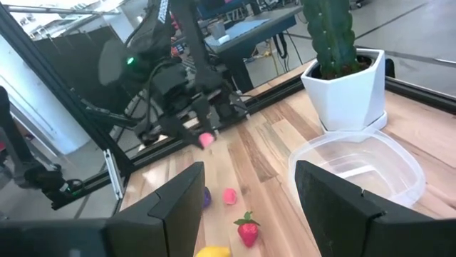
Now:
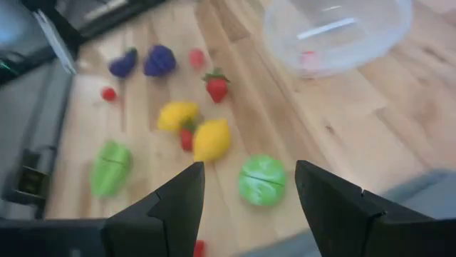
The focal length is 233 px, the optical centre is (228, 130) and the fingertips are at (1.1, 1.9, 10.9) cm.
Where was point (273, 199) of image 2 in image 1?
out of view
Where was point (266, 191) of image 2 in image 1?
out of view
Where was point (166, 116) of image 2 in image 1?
out of view
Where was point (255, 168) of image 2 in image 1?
out of view
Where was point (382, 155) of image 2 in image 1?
out of view
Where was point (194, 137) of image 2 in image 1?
out of view
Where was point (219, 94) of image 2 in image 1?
[250, 239]
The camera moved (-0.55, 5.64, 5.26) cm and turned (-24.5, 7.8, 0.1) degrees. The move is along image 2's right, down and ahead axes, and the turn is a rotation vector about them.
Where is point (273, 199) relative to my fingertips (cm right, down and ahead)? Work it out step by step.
In image 1: out of view, so can't triangulate
Depth ≈ 22.7 cm
Right of the camera = (x − centre x) × depth / focal length = (273 − 228) × 22.7 / 233 = 4.4 cm
Down from the camera = (y − centre y) × depth / focal length = (199 − 130) × 22.7 / 233 = 6.7 cm
From the fingertips = (right, down, depth) − fingertips = (4.4, 6.7, 22.7) − (1.1, 1.9, 10.9) = (3.3, 4.8, 11.8) cm
Between the fingers? no
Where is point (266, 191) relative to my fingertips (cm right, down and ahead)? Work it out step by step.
In image 1: out of view, so can't triangulate
Depth ≈ 22.5 cm
Right of the camera = (x − centre x) × depth / focal length = (266 − 228) × 22.5 / 233 = 3.7 cm
Down from the camera = (y − centre y) × depth / focal length = (191 − 130) × 22.5 / 233 = 5.9 cm
From the fingertips = (right, down, depth) − fingertips = (3.7, 5.9, 22.5) − (1.1, 1.9, 10.9) = (2.6, 4.0, 11.6) cm
Between the fingers? no
